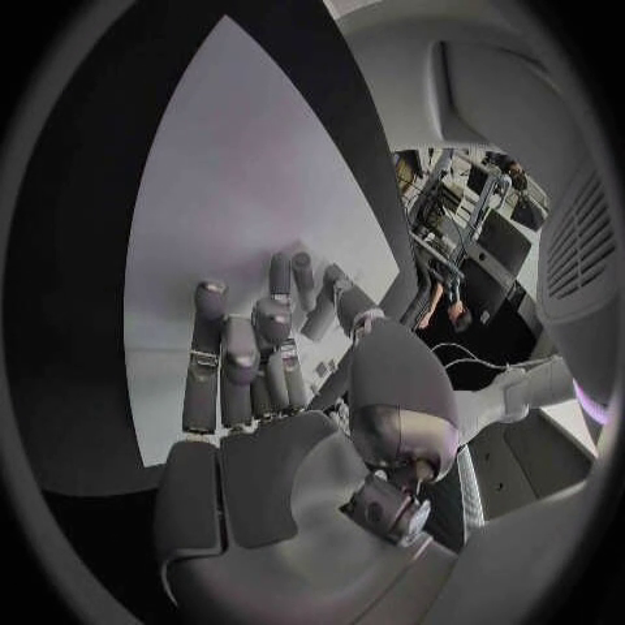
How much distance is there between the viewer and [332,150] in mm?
107

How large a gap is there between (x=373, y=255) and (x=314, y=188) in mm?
137

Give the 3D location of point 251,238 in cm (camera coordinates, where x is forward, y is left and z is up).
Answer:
(11.2, 3.8, 3.9)

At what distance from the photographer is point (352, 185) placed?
136 millimetres

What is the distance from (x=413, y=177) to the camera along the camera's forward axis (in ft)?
3.56

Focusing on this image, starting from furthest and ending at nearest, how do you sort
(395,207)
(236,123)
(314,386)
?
(314,386) → (395,207) → (236,123)

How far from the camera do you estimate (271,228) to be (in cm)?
11.6

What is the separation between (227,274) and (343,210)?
0.11 m

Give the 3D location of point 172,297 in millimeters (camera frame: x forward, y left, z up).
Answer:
(95, 90, 7)

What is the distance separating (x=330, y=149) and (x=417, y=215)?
3.889ft

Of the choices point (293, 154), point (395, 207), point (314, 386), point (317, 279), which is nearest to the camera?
point (293, 154)

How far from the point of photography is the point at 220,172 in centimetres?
7.7

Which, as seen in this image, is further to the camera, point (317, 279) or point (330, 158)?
point (317, 279)

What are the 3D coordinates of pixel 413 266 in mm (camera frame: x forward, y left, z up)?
(407, -279, 95)

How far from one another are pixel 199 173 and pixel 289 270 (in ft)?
0.26

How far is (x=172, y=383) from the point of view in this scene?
12.8 cm

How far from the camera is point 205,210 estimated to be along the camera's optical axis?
3.25 inches

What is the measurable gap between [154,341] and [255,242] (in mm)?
97

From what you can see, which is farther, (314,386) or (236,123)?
(314,386)

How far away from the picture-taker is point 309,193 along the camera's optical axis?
0.387 feet

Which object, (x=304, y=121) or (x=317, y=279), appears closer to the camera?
(x=304, y=121)

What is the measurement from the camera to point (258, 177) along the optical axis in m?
0.09

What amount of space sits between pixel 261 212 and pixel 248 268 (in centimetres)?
3.5
